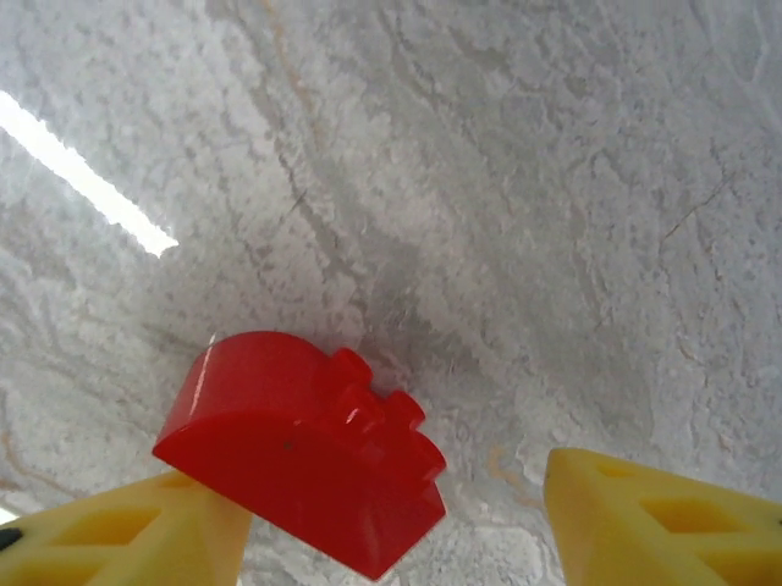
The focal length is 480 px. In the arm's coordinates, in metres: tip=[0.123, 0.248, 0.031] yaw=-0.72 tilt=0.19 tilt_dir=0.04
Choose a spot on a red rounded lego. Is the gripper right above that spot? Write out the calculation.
Red rounded lego: pixel (307, 458)
Where the gripper would land: (398, 474)
Error right in the image ≈ -0.017 m
Error up in the image ≈ 0.012 m
Image right, in the arm's axes = (cos(yaw), sin(yaw)) = (cos(-0.72), sin(-0.72)) = (0.752, -0.659)
Image up, in the arm's axes = (-sin(yaw), cos(yaw)) = (0.659, 0.752)
Move = error right × image right + error up × image up = -0.017 × (0.752, -0.659) + 0.012 × (0.659, 0.752) = (-0.005, 0.020) m
Goal = tip + move = (0.123, 0.248) + (-0.005, 0.020) = (0.118, 0.268) m
Length of the move = √((-0.005)² + 0.020²) = 0.021 m
Lined up (within 0.02 m)? 0.021 ≥ 0.02, so no
